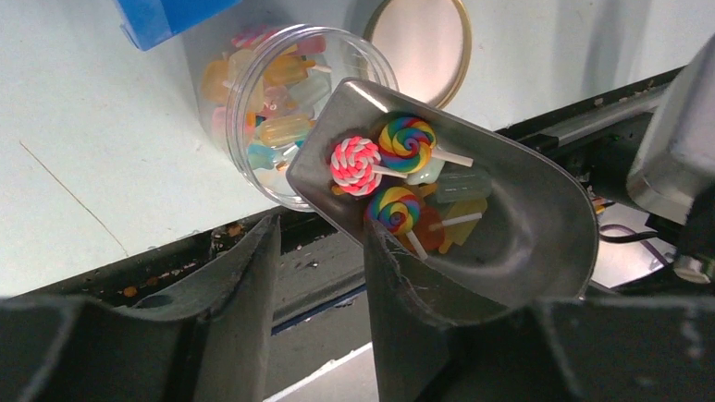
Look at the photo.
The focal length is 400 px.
To drag the jar away from the gold-rimmed lid, should I pull it rightward in the picture?
A: no
B: yes
Answer:
A
Which should a helper touch first if told to work through the objects from right to left in this photo, the gold-rimmed lid or the jar?
A: the gold-rimmed lid
B: the jar
Answer:
A
If the robot must leave behind whichever item appears nearer the top of the photo, which of the jar or the gold-rimmed lid does it take?
A: the jar
B: the gold-rimmed lid
Answer:
A
